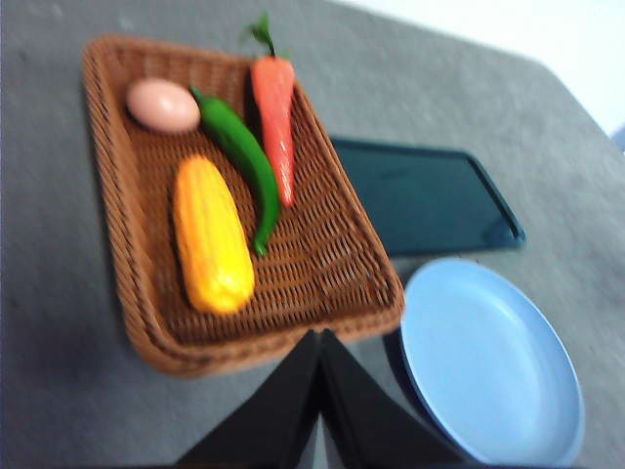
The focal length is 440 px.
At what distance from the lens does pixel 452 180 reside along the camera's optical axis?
0.600 m

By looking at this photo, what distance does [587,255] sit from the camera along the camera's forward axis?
64.7 centimetres

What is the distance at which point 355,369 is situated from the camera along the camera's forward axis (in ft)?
0.313

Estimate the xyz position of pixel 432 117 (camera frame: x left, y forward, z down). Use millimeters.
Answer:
(-173, 689, -182)

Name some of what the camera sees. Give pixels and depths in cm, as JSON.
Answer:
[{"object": "carrot", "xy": [275, 117], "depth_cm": 42.4}, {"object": "green pepper", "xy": [240, 156], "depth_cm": 41.1}, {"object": "basket", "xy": [128, 273], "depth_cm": 26.6}, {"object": "corn", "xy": [212, 236], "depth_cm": 30.9}, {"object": "egg", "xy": [162, 105], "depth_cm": 39.0}]

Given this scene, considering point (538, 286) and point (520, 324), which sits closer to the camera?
point (520, 324)

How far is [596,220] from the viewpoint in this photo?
72.5 centimetres

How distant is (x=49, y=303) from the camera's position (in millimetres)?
299

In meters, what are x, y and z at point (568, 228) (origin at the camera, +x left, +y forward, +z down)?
(-0.374, 0.672, -0.011)

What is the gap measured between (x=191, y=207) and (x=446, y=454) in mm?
285

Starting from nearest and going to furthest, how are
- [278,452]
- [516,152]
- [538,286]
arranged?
[278,452] → [538,286] → [516,152]

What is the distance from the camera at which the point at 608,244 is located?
2.281 ft

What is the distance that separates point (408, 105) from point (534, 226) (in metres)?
0.255

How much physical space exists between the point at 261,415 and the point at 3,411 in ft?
0.834

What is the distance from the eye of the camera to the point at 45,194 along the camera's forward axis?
343 millimetres

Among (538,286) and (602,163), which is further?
(602,163)

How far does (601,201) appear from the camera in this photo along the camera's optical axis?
77.7 cm

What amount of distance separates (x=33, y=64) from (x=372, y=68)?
46.0 centimetres
